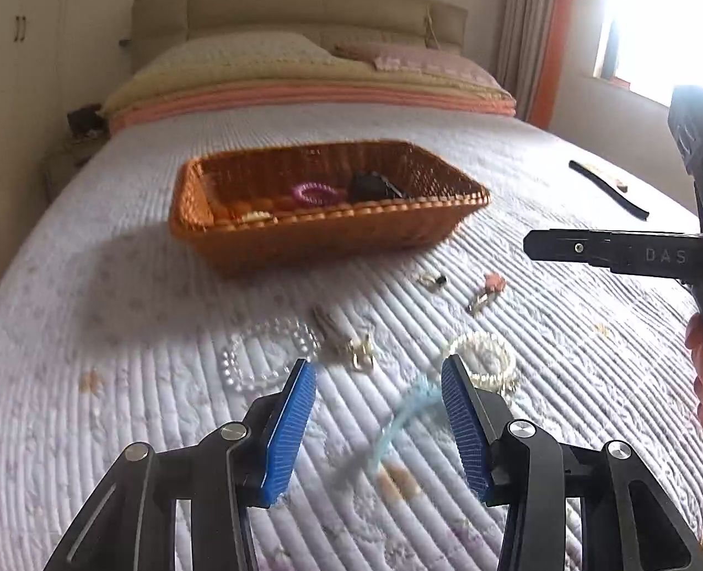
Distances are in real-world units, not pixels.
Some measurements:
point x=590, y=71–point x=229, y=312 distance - 2274 millimetres
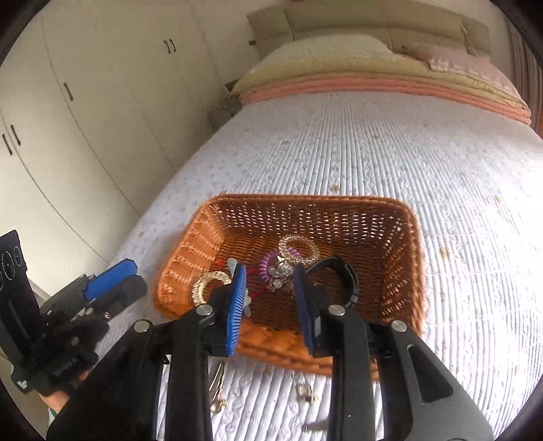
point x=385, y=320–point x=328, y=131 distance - 473 millimetres
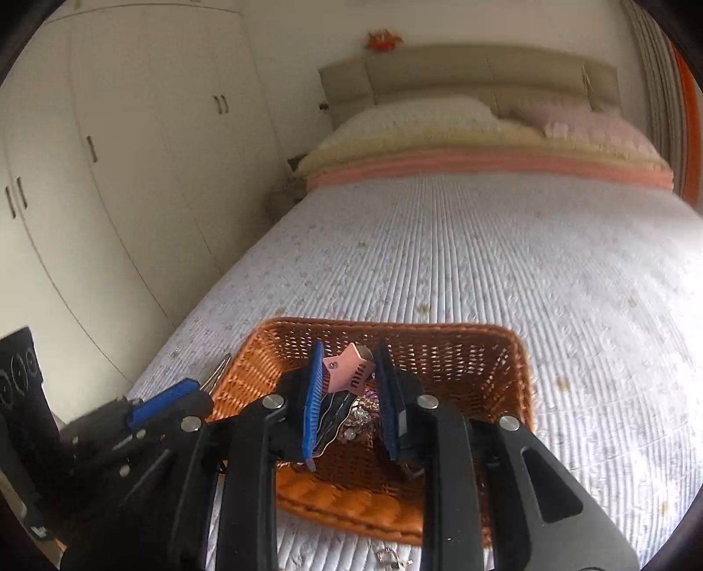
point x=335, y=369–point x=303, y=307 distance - 306 millimetres
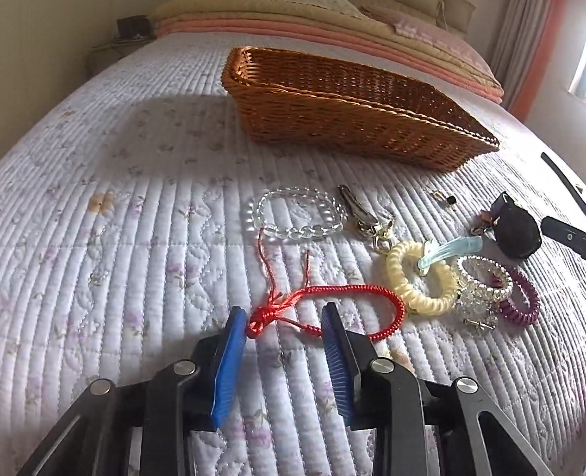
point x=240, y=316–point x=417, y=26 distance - 1448 millimetres
